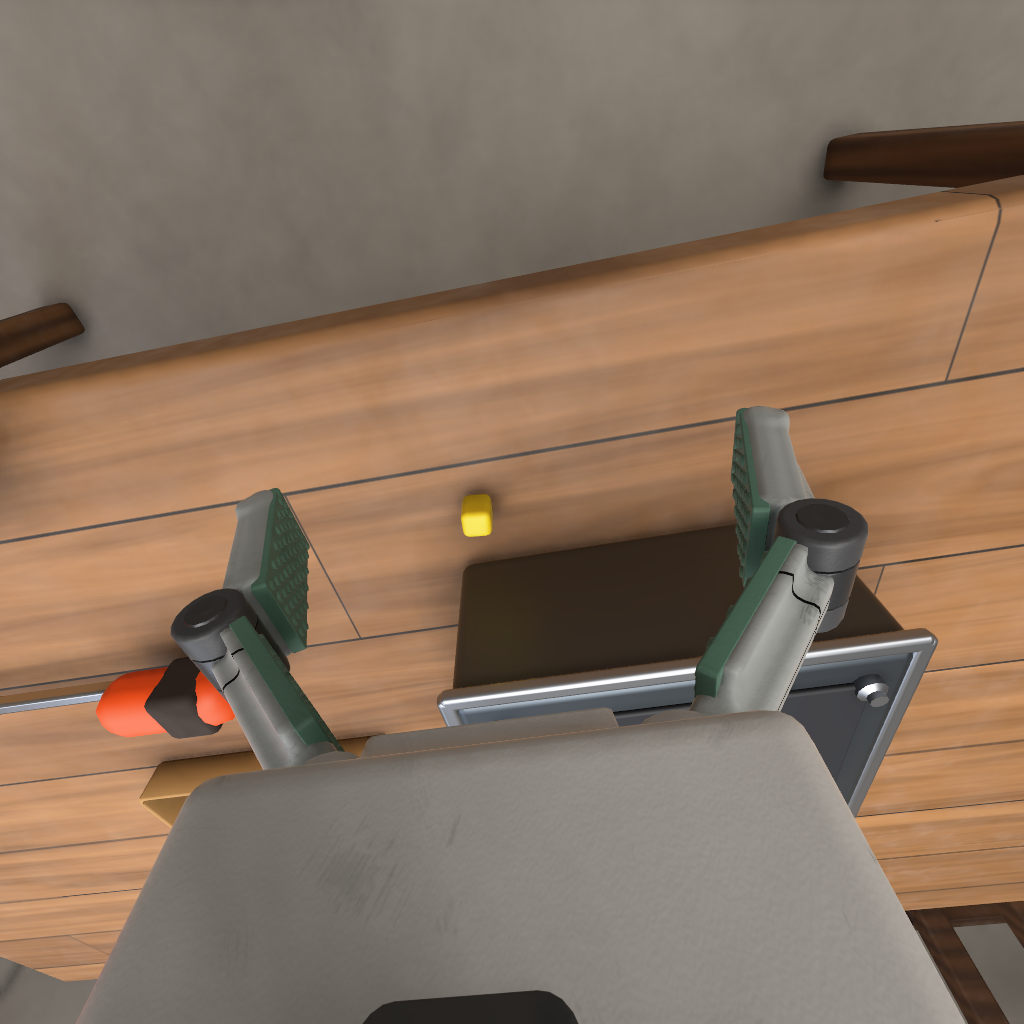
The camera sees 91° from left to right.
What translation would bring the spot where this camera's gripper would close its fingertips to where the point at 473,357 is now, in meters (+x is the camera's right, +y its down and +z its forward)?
(-0.017, -0.068, 0.093)

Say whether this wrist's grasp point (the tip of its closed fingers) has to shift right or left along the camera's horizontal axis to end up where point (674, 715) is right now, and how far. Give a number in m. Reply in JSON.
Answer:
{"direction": "right", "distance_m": 0.025}

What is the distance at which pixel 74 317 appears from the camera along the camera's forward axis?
97.9 cm

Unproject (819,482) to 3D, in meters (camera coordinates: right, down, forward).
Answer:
(0.184, -0.018, 0.299)

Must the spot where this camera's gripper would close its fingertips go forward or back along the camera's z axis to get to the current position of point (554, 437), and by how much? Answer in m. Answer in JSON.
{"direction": "forward", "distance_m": 0.120}

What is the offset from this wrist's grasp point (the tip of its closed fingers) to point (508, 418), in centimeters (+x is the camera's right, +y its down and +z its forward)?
(0.0, -4.1, 11.3)

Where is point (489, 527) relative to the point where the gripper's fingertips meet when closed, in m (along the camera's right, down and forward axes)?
(-0.011, 0.018, 0.127)

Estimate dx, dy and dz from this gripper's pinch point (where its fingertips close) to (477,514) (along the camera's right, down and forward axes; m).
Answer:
(-0.017, 0.011, 0.122)

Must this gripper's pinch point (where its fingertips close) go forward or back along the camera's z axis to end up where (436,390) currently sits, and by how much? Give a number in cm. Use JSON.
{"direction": "forward", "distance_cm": 10.3}

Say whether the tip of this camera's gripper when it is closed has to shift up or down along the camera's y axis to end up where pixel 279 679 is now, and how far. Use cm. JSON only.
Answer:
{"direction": "down", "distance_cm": 4.1}

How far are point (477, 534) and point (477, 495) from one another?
0.079 ft

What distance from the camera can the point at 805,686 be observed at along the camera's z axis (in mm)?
236

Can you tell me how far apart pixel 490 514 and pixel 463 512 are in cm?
1.5

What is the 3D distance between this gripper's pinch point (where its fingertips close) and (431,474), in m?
0.14

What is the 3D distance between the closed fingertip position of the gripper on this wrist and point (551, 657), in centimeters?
12.8

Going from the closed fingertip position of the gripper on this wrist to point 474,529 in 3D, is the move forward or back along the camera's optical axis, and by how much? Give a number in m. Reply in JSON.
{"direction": "forward", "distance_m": 0.126}

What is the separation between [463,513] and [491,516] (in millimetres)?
17

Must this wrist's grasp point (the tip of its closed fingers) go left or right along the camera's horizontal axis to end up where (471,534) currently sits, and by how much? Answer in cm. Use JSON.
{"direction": "left", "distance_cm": 2.1}

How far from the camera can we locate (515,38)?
771mm

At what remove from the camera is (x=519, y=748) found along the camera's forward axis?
5.9cm
